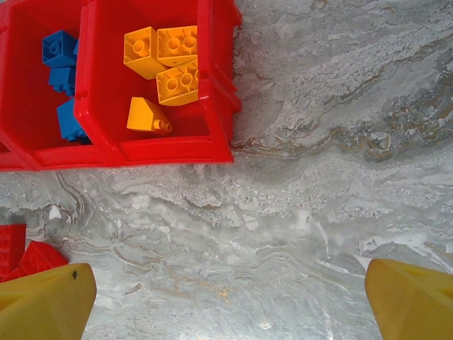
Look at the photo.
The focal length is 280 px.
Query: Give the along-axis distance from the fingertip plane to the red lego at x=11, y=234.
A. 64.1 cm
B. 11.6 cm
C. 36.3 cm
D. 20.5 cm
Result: D. 20.5 cm
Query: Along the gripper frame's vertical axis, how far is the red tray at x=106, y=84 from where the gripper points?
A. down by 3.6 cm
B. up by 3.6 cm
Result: B. up by 3.6 cm
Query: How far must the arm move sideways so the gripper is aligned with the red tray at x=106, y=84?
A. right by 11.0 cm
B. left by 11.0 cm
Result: B. left by 11.0 cm
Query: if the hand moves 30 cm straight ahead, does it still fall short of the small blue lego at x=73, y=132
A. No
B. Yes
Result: A. No
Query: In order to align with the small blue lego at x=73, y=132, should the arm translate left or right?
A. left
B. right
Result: A. left
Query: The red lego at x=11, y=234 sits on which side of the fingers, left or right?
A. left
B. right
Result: A. left
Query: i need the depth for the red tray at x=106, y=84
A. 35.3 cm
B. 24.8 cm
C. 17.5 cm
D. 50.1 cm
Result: B. 24.8 cm
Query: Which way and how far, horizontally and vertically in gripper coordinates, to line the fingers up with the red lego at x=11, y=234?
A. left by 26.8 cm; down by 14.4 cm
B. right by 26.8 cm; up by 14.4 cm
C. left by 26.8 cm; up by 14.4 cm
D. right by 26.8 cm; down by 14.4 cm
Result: A. left by 26.8 cm; down by 14.4 cm
